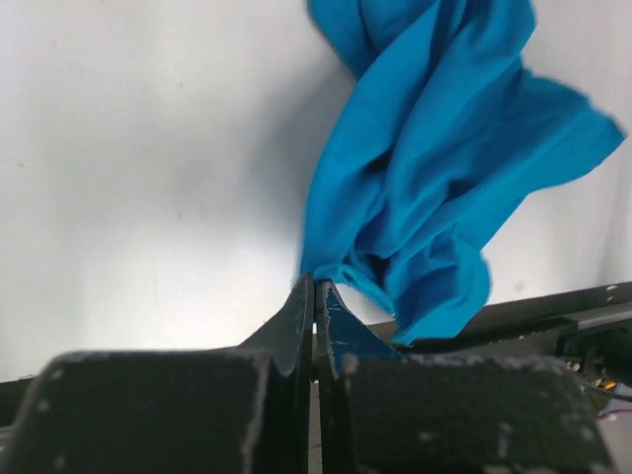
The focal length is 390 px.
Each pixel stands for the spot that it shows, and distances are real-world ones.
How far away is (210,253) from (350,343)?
0.619 feet

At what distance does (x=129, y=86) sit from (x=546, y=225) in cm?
39.2

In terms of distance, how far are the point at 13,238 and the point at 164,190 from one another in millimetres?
83

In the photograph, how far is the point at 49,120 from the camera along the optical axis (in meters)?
0.205

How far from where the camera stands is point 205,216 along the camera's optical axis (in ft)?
0.816

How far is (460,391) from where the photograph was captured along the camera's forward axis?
0.104ft

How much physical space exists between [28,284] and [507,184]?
30.5 cm

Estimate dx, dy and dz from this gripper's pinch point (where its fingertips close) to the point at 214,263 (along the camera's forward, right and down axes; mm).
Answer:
(108, -68, 1)

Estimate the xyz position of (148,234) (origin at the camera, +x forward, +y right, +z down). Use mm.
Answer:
(236, -105, 0)

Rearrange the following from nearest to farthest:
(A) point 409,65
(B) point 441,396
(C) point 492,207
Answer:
1. (B) point 441,396
2. (A) point 409,65
3. (C) point 492,207

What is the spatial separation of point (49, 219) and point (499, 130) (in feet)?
0.948

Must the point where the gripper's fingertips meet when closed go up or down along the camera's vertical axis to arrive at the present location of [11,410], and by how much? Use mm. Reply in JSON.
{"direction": "down", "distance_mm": 87}

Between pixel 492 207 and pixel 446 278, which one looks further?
pixel 492 207

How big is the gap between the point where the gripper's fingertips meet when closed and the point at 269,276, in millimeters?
131

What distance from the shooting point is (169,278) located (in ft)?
0.810

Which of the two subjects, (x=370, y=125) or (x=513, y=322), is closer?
(x=370, y=125)

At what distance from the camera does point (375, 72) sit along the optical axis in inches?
9.23

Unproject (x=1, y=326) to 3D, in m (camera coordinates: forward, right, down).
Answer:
(0.214, -0.178, 0.052)

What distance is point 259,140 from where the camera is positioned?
0.254 meters

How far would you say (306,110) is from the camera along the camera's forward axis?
0.263 meters

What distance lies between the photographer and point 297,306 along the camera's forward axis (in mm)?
109

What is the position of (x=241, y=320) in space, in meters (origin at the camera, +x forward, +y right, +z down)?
(0.273, -0.055, 0.061)

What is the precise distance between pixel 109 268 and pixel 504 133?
27.3 centimetres

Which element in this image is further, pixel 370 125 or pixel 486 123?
pixel 486 123

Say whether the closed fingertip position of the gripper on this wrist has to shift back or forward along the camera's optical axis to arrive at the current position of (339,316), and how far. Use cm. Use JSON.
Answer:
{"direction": "back", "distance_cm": 4.9}

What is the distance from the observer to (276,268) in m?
0.276

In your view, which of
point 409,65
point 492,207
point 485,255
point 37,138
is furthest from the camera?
point 485,255
